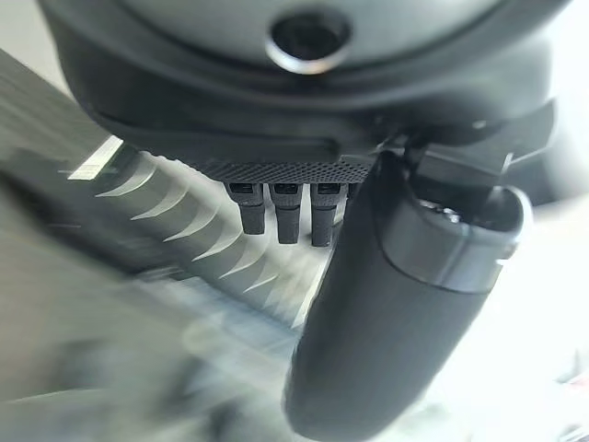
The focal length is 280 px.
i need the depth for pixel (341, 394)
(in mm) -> about 79 millimeters
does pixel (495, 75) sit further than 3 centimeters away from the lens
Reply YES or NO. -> YES
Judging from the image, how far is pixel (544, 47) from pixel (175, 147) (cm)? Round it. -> about 7 centimeters
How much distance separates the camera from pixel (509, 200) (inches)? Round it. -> about 2 inches
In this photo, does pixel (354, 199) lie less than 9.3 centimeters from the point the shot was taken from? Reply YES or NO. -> YES
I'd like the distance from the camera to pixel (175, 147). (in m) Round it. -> about 0.06 meters
